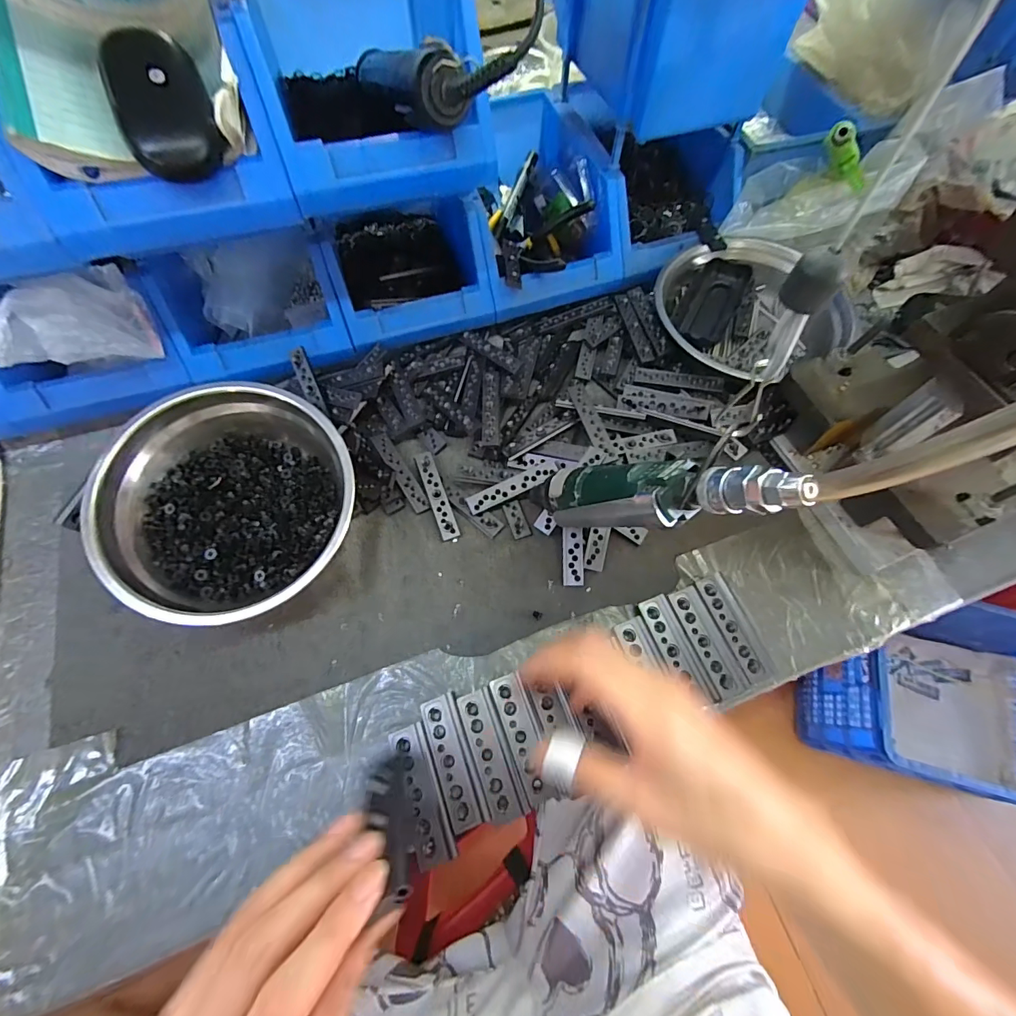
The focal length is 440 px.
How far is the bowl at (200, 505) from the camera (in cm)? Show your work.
Endpoints: (80, 503), (356, 503)
Real size ≈ 23.2 cm
Apparent size = 356 − 80 = 276 px
Depth = focal length × real size / apparent size = 440 × 23.2 / 276 = 37.0 cm
